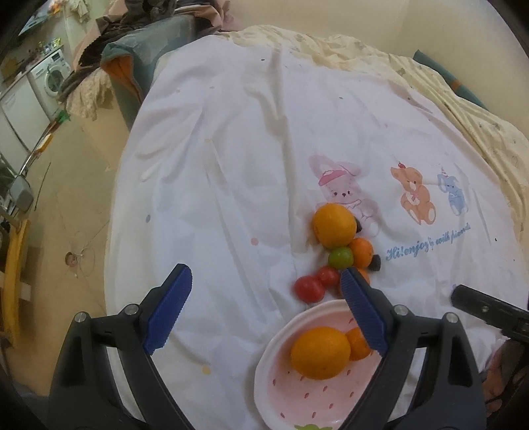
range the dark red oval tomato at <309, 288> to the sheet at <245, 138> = 25.3 centimeters
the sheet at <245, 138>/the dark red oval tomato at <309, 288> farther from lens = the sheet
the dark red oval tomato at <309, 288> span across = 3.1 centimeters
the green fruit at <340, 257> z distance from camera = 23.1 centimeters
